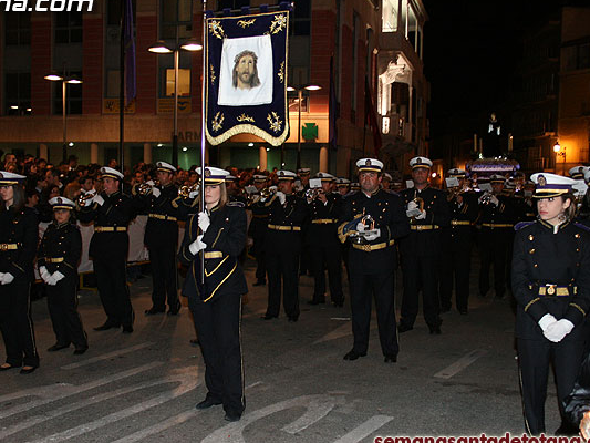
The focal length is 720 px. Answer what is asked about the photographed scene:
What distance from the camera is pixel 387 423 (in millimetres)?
6184

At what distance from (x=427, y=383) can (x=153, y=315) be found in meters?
5.24

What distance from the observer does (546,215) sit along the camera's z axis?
5457mm

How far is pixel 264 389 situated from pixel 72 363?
245 centimetres

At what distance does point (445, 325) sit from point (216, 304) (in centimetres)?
535

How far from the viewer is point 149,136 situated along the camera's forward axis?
36.4m

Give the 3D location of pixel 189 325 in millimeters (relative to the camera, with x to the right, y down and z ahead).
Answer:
(-1524, 1499, 10468)

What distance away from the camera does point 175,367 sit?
8119 millimetres

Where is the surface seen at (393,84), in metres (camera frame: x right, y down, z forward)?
(7.19, -9.98, 52.97)

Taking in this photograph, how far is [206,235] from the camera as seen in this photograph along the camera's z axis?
21.2 ft

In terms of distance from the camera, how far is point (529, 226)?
5.61 metres

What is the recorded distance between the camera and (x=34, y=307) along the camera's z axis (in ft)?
39.0

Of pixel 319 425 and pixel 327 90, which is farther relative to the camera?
pixel 327 90

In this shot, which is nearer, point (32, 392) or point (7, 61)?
point (32, 392)

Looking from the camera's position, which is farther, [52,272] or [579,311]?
[52,272]

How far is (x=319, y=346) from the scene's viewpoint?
930 cm

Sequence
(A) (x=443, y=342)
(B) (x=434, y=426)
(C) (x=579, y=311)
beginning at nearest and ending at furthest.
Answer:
(C) (x=579, y=311) → (B) (x=434, y=426) → (A) (x=443, y=342)

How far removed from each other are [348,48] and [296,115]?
603 cm

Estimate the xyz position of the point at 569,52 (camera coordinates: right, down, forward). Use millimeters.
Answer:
(25983, -15982, 69002)

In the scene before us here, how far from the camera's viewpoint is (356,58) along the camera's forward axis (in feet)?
133

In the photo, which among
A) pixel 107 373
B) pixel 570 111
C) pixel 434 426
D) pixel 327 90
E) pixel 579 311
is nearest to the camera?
pixel 579 311

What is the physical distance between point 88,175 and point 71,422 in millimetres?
9875

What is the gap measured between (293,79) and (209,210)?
1171 inches
